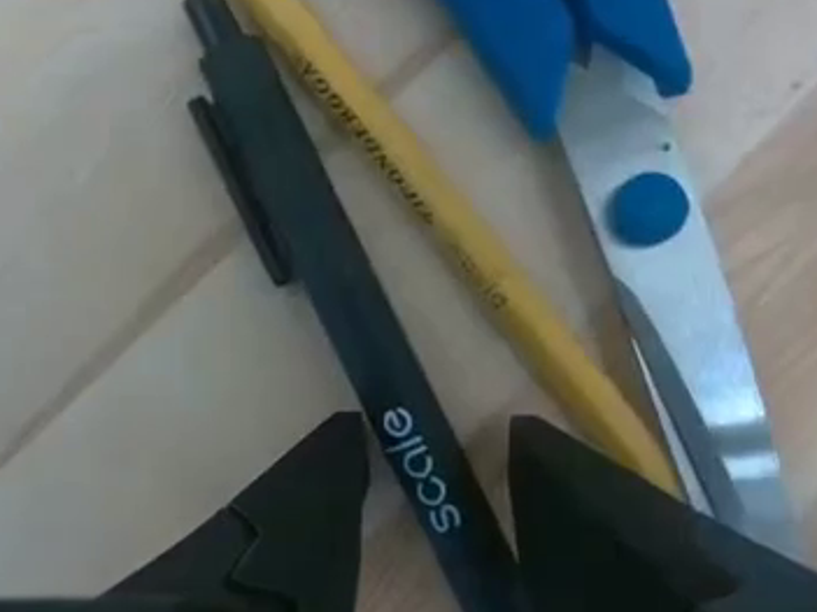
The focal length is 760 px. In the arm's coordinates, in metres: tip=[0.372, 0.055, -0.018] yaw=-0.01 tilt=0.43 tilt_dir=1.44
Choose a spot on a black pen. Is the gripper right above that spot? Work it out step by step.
Black pen: at (315, 240)
Where the gripper would land: (436, 444)
Offset right in the image ≈ -0.018 m
Offset up in the image ≈ 0.028 m
Image right, in the arm's axes = (cos(yaw), sin(yaw)) = (cos(-0.01), sin(-0.01)) = (1.000, -0.010)
Image up, in the arm's axes = (-sin(yaw), cos(yaw)) = (0.010, 1.000)
Move = offset right * image right + offset up * image up = -0.018 * (1.000, -0.010) + 0.028 * (0.010, 1.000) = (-0.018, 0.028) m
New position = tip + move = (0.372, 0.055) + (-0.018, 0.028) = (0.354, 0.083) m
Length of the move = sqrt((-0.018)^2 + 0.028^2) = 0.033 m
Lined up (within 0.02 m)? 0.033 >= 0.02, so no
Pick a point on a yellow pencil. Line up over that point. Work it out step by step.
Yellow pencil: at (408, 194)
Where the gripper would land: (436, 444)
Offset right in the image ≈ -0.005 m
Offset up in the image ≈ 0.035 m
Image right, in the arm's axes = (cos(yaw), sin(yaw)) = (cos(-0.01), sin(-0.01)) = (1.000, -0.010)
Image up, in the arm's axes = (-sin(yaw), cos(yaw)) = (0.010, 1.000)
Move = offset right * image right + offset up * image up = -0.005 * (1.000, -0.010) + 0.035 * (0.010, 1.000) = (-0.005, 0.035) m
New position = tip + move = (0.372, 0.055) + (-0.005, 0.035) = (0.367, 0.090) m
Length of the move = sqrt((-0.005)^2 + 0.035^2) = 0.035 m
Already lined up (within 0.02 m)? 0.035 >= 0.02, so no
